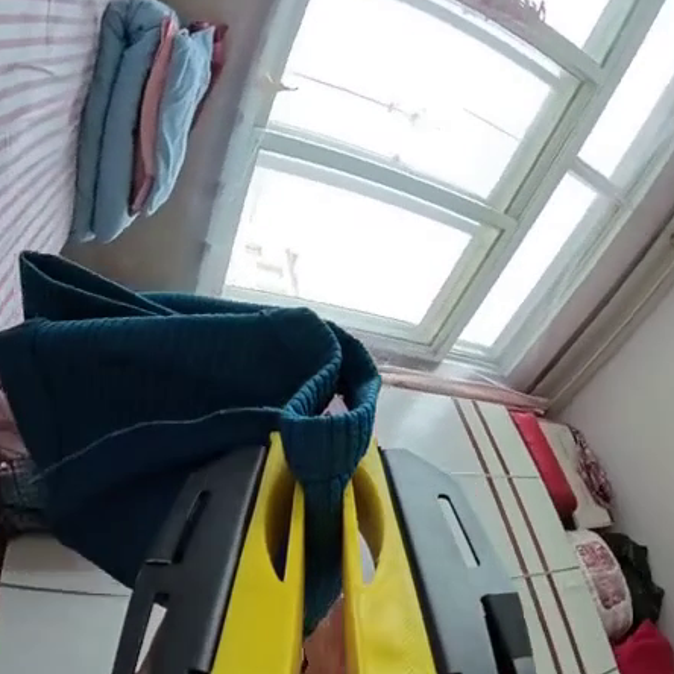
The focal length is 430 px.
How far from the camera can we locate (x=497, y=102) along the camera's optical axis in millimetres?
1603

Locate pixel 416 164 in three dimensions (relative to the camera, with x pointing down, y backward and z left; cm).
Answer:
(-72.9, -174.6, -33.2)

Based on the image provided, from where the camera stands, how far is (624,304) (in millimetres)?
1931

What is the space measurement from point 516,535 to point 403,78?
1701mm

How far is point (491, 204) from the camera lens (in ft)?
6.18

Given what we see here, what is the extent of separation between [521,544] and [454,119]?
1633 mm

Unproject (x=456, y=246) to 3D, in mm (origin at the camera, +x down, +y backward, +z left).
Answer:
(-446, -2032, -568)

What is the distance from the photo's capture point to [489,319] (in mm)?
2369

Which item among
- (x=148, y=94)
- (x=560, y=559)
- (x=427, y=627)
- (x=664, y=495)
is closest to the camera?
(x=427, y=627)

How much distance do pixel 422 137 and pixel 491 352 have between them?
136.6 centimetres

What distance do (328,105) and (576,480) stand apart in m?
1.90

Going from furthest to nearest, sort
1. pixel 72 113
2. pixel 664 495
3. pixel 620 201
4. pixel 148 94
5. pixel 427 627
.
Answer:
pixel 620 201
pixel 664 495
pixel 148 94
pixel 72 113
pixel 427 627

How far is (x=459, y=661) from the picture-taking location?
55mm

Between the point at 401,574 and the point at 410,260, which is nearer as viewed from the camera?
the point at 401,574

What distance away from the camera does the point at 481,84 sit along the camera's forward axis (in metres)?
1.54

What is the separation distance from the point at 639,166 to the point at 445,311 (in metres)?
1.24

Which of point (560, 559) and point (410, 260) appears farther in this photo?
point (410, 260)

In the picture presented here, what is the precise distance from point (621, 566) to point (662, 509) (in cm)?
36.0

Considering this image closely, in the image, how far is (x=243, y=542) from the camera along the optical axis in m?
0.08

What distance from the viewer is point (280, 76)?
4.148 ft

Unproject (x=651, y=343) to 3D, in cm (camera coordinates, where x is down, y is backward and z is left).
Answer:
(-4.4, -183.6, -157.2)

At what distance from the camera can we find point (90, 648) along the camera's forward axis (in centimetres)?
63.3

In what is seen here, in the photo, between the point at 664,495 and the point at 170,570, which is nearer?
the point at 170,570
